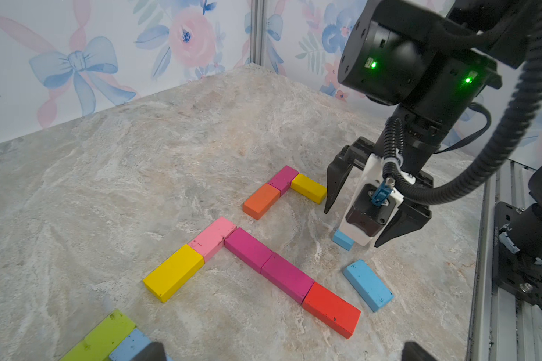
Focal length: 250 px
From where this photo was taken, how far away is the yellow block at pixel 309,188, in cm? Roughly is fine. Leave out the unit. 41
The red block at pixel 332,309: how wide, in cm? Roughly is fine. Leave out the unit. 3
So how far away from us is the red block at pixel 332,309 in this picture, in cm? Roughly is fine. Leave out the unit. 27
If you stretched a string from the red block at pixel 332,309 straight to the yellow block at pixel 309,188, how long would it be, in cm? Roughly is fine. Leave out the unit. 19
